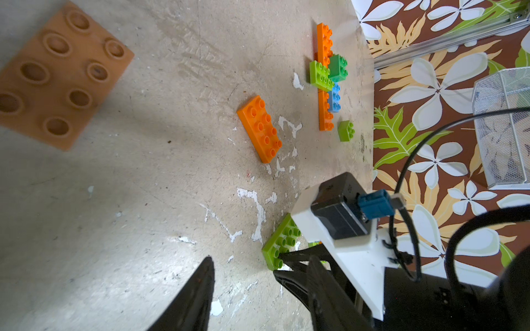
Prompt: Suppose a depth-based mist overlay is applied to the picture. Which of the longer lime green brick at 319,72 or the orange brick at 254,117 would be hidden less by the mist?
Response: the orange brick

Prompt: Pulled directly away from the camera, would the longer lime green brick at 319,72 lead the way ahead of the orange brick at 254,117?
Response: yes

